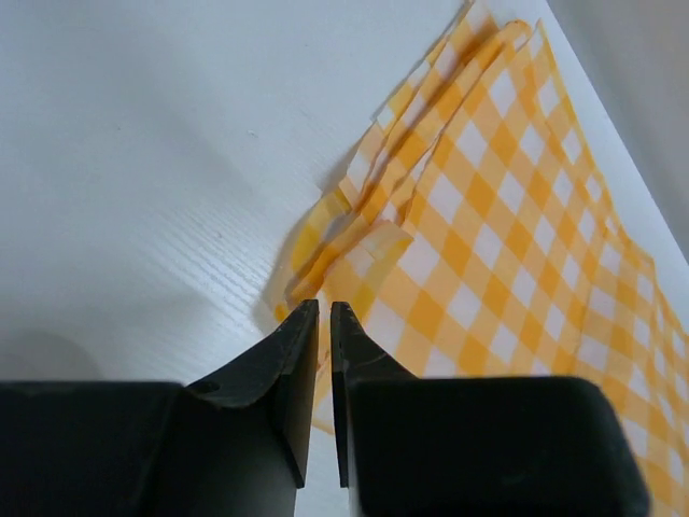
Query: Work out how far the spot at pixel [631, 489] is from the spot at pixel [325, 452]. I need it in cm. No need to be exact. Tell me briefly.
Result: Approximately 23 cm.
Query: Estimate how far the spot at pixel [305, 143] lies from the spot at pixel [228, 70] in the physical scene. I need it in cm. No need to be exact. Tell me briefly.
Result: Approximately 5 cm.
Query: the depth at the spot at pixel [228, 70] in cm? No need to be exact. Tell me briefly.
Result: It's roughly 21 cm from the lens.
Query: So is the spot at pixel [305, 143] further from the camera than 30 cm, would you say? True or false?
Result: False.
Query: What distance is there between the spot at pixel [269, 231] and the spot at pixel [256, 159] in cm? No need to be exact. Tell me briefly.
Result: That's roughly 4 cm.
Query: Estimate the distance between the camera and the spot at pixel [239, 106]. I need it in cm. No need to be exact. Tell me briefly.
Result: About 21 cm from the camera.
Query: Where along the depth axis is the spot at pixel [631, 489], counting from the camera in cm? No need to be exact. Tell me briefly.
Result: 3 cm.
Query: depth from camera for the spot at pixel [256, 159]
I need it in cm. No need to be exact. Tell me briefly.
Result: About 22 cm from the camera.
